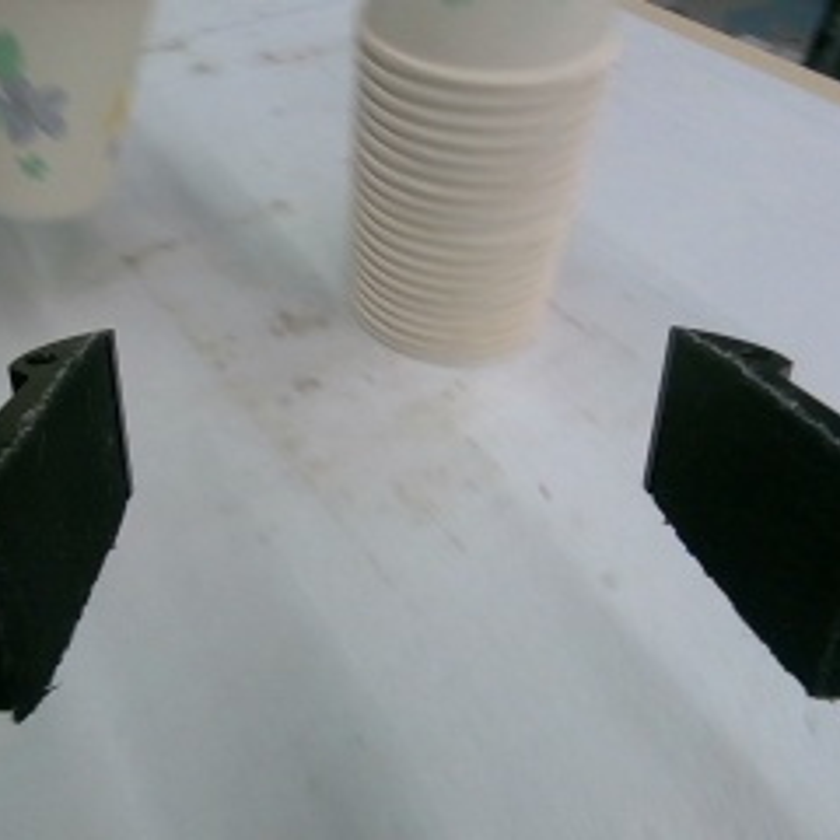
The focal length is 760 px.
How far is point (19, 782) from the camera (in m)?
0.170
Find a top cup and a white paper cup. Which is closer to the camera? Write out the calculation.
Top cup: at (491, 40), depth ≈ 18.2 cm
White paper cup: at (43, 54), depth ≈ 20.9 cm
Compare the depths: 18.2 < 20.9
Closer: top cup
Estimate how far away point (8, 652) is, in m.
0.074
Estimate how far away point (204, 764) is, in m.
0.172
